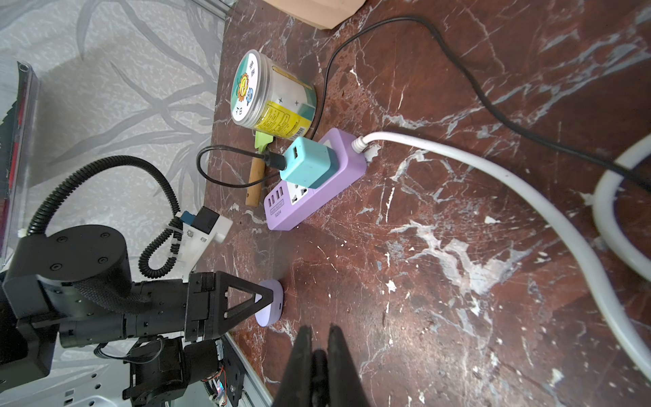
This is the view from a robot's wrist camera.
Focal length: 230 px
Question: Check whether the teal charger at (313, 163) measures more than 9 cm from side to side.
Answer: No.

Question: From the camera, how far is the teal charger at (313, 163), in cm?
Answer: 20.8 cm.

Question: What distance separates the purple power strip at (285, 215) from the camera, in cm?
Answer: 29.3 cm.

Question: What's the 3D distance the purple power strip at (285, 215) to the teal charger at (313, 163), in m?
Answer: 0.104 m.

